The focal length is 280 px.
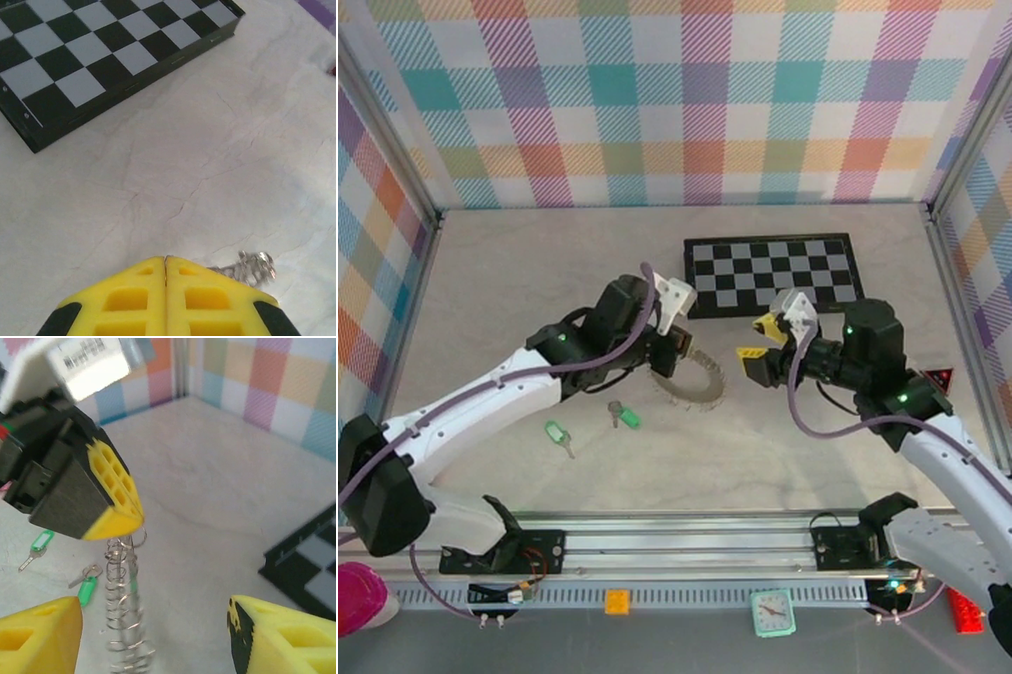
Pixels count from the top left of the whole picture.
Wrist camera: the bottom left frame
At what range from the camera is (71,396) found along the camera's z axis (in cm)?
12.4

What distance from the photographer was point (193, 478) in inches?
21.98

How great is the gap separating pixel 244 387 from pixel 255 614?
72.3 cm

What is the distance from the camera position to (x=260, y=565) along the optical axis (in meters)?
0.405

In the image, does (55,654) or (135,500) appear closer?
(55,654)

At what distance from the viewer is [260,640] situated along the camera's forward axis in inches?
2.64

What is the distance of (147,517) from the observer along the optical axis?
0.485 m

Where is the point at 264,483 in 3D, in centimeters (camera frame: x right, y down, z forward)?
(18.3, -4.2, 53.7)

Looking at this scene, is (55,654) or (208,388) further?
(208,388)

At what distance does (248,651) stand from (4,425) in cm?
12.4

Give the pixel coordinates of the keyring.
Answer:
[122,608]

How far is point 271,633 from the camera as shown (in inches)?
2.61

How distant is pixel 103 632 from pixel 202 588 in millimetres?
141

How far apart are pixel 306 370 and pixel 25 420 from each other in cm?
60.1

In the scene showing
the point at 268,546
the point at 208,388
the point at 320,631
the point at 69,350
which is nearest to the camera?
the point at 320,631

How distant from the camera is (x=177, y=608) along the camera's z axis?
36.0 cm

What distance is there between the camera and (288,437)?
65.5cm

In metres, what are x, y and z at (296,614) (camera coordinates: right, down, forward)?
(0.035, 0.029, 0.076)
